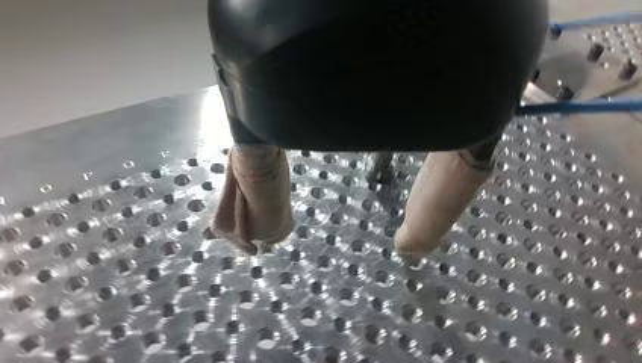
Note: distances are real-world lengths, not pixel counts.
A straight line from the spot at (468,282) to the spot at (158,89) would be 0.218 m long.
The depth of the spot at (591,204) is 0.262 m.
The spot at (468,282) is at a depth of 0.218 m.
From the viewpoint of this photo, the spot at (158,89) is 0.293 m away.
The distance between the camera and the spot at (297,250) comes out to 0.220 m.
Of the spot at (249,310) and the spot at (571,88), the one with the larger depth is the spot at (571,88).
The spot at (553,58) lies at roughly 0.360 m from the camera.
